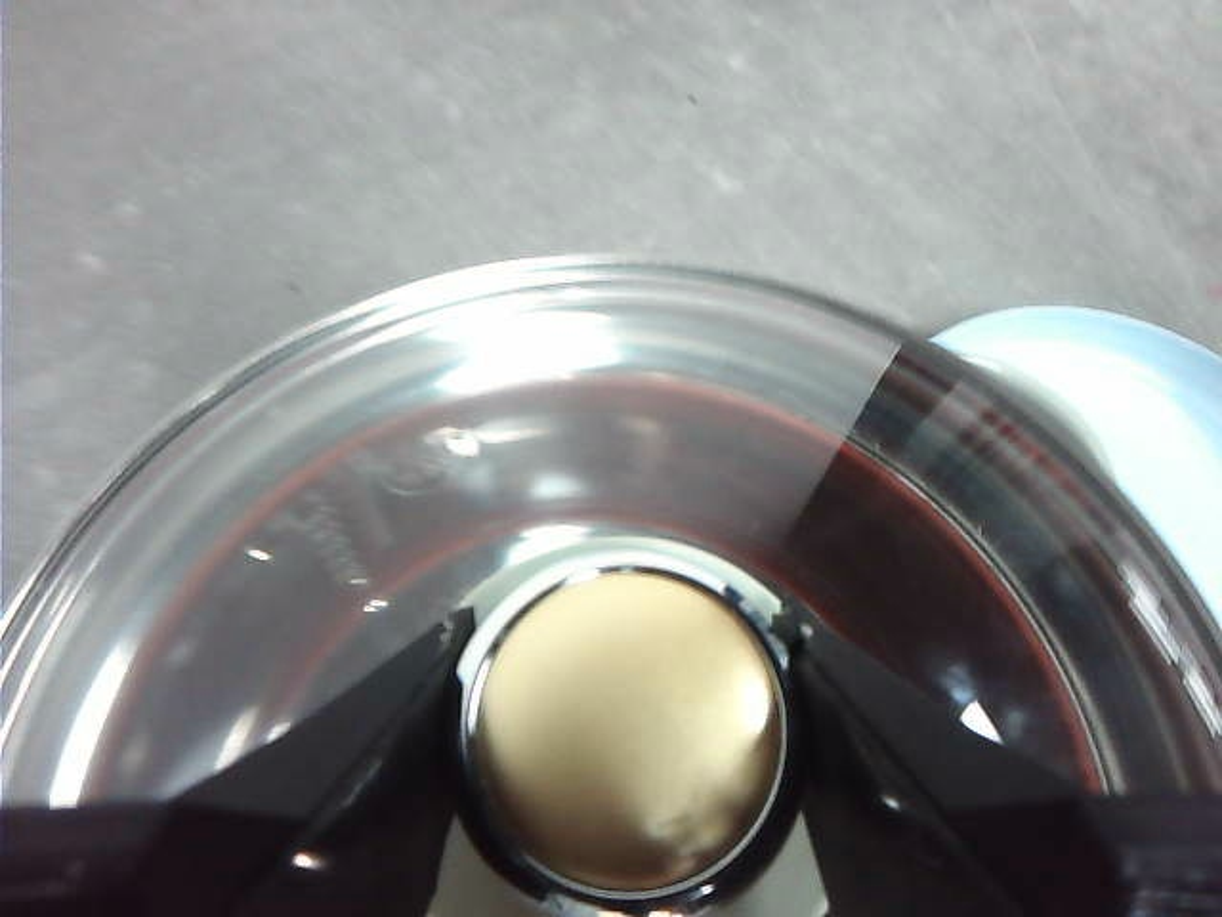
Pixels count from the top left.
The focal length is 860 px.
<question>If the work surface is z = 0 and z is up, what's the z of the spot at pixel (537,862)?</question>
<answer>About 19.5 cm.</answer>
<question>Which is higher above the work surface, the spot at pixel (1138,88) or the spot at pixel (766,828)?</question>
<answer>The spot at pixel (766,828).</answer>
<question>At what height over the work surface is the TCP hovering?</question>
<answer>About 18.2 cm.</answer>
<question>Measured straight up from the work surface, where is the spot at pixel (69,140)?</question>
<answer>About 0.0 cm.</answer>
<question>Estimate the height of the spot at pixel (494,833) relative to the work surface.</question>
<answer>About 19.4 cm.</answer>
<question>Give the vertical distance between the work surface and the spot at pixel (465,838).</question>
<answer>About 18.6 cm.</answer>
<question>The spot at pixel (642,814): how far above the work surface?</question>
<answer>About 19.7 cm.</answer>
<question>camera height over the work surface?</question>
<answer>About 31.1 cm.</answer>
